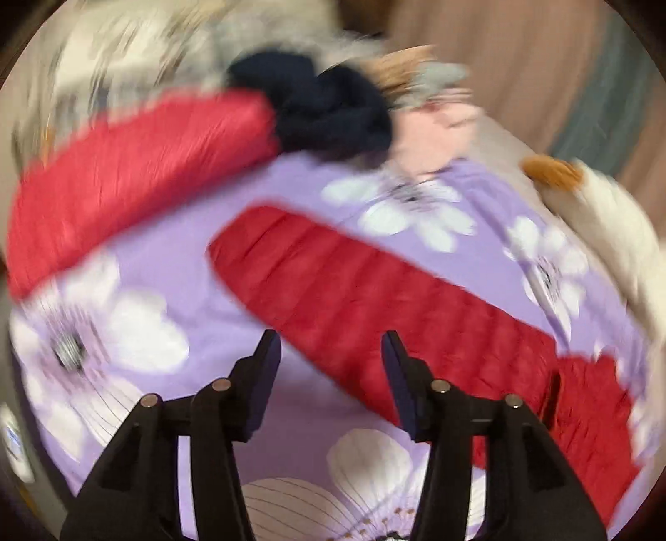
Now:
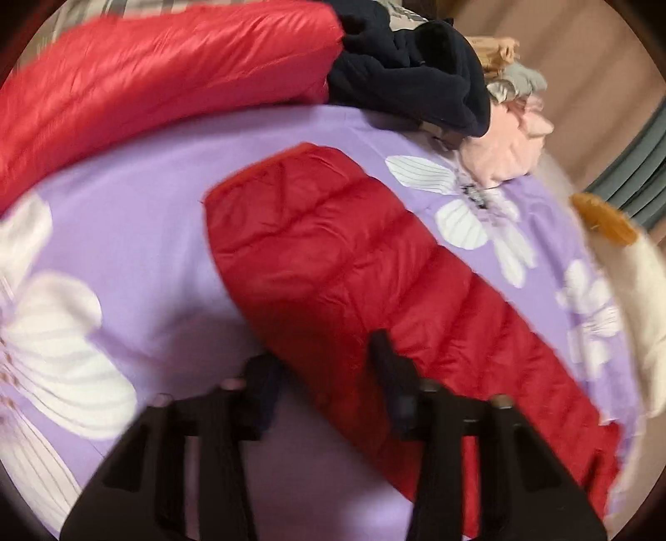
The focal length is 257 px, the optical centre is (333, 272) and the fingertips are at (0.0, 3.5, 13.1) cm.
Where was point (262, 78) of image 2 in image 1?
[227, 162]
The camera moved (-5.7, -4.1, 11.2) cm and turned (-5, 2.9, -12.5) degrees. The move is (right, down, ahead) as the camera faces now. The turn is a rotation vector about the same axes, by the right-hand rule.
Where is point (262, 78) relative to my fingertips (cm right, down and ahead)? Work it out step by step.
In image 1: (227, 162)
Lens distortion: too large to triangulate
Estimated depth ≈ 14.2 cm
Right of the camera ≈ -5.2 cm
Down from the camera ≈ -14.2 cm
From the fingertips = (right, down, depth) - fingertips = (-5.2, -14.2, 14.2) - (0.0, 3.5, 13.1) = (-5.2, -17.7, 1.1) cm
Between the fingers? no
